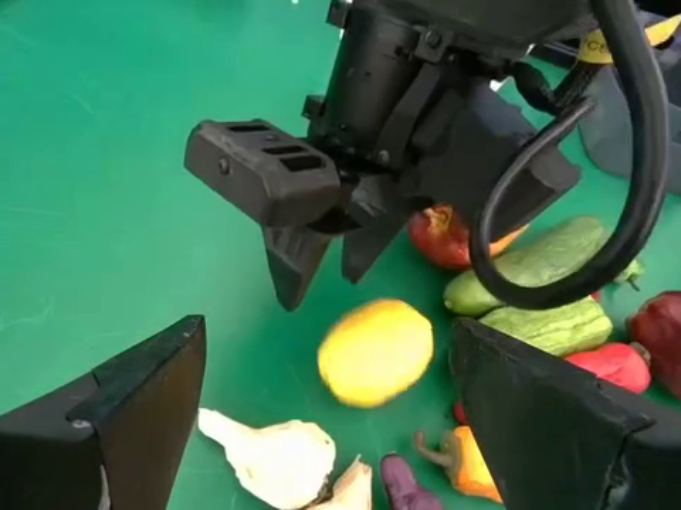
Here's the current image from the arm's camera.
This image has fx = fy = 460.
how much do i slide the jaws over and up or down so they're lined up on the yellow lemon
right by 34 mm and down by 69 mm
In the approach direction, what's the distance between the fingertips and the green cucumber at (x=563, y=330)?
145 mm
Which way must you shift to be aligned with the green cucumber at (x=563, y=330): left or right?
right
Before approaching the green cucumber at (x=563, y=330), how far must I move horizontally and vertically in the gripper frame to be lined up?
right by 154 mm and down by 77 mm
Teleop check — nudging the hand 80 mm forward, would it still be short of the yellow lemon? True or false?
true
